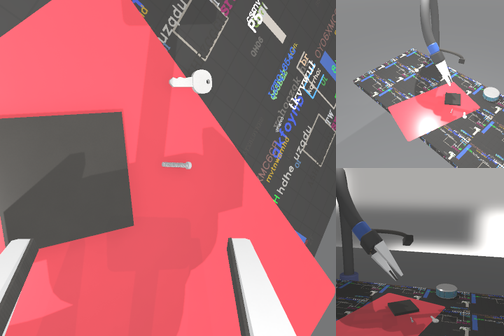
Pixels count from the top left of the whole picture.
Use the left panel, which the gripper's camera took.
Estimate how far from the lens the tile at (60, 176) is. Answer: about 20.2 cm
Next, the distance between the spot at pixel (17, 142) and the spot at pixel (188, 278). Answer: about 17.9 cm
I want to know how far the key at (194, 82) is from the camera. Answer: about 25.2 cm
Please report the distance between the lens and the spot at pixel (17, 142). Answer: about 18.9 cm
